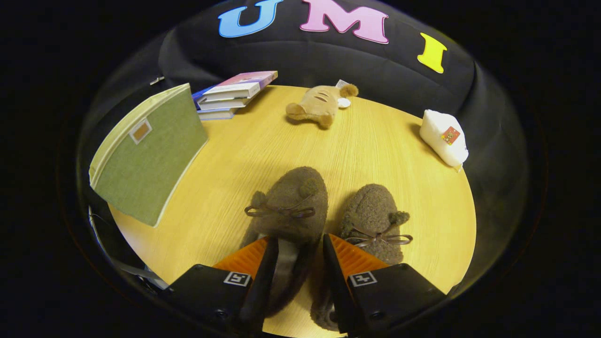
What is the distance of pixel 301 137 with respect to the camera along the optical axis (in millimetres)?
329

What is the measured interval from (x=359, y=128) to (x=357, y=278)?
0.379 metres

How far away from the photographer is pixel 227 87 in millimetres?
314

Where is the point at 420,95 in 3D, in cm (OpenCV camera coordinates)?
(53.6, -42.2, 46.2)

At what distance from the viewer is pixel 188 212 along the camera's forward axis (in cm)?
20.8

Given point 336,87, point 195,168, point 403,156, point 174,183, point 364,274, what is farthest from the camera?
point 336,87

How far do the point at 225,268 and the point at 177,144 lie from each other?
273 millimetres

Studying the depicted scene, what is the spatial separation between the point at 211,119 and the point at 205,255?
403 millimetres

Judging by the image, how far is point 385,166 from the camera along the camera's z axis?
11.32 inches

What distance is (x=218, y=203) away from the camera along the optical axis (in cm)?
22.5

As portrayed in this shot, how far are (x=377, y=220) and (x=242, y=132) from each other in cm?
34.7

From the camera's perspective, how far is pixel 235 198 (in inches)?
9.19

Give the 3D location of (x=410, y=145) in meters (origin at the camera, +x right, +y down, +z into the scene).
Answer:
(0.284, -0.090, 0.339)

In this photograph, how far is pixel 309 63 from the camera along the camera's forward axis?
465 millimetres

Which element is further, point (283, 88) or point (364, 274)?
point (283, 88)

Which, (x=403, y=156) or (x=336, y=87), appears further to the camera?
(x=336, y=87)

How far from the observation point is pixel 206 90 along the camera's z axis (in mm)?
370

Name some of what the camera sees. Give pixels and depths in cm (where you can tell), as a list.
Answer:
- tan plush toy (319, 106): 32.3 cm
- round wooden table (225, 155): 29.1 cm
- green fabric storage box (150, 155)
- white pouch (443, 136)
